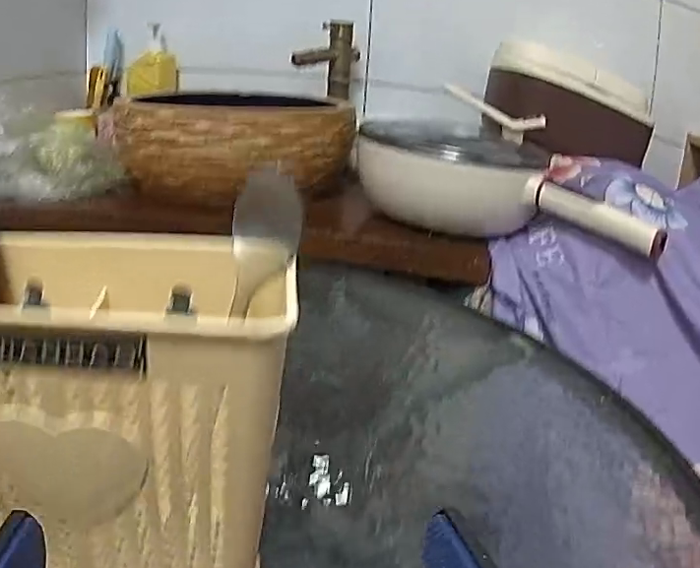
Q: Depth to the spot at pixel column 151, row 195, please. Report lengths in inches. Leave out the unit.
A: 34.1
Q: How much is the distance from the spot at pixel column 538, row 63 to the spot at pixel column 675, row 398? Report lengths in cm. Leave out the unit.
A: 56.1
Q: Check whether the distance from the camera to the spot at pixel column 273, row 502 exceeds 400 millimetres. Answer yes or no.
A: no
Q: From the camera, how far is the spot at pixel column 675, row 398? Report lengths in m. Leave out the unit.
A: 0.622
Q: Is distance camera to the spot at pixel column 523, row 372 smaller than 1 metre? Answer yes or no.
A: yes
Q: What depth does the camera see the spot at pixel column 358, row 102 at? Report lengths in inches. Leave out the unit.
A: 46.0
